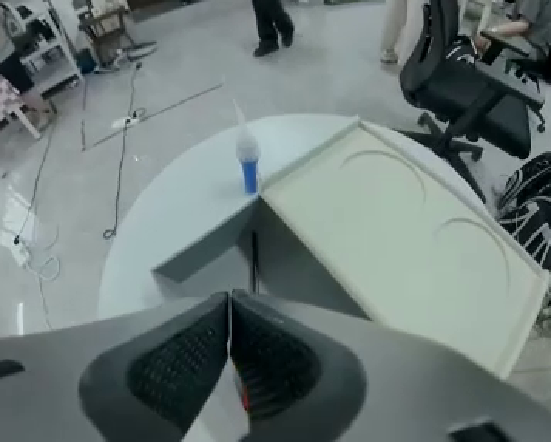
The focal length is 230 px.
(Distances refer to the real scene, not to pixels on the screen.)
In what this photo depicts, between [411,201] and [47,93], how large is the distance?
3.541m

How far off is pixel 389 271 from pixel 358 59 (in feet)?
7.103

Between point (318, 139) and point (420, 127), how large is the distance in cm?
132.7

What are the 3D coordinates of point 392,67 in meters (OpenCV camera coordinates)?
(1.030, -1.216, 1.625)

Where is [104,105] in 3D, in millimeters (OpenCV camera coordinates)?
(-1441, -943, 1482)

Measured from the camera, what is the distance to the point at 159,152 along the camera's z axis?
121.9cm

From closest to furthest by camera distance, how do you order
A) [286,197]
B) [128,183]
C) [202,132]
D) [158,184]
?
1. [286,197]
2. [158,184]
3. [128,183]
4. [202,132]

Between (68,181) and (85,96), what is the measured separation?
121.5cm

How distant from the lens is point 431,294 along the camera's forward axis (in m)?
0.159

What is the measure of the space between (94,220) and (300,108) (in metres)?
1.377

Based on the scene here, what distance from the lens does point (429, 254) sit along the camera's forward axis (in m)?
0.172

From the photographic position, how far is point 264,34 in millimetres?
1619

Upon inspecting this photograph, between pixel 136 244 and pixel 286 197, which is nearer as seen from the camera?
pixel 286 197

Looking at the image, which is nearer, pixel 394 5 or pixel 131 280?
pixel 131 280

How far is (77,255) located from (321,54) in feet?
7.609

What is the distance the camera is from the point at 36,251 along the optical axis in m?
0.886

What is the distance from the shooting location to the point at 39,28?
1.201m

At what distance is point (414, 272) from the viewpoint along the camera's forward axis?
16.7 cm

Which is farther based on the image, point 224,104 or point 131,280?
point 224,104

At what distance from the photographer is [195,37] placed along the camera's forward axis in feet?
6.811

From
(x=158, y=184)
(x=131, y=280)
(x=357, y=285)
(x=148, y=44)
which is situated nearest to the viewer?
(x=357, y=285)

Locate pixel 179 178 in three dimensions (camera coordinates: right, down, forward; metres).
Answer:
(-0.134, -0.057, 0.304)

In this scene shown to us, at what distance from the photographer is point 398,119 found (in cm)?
131.5
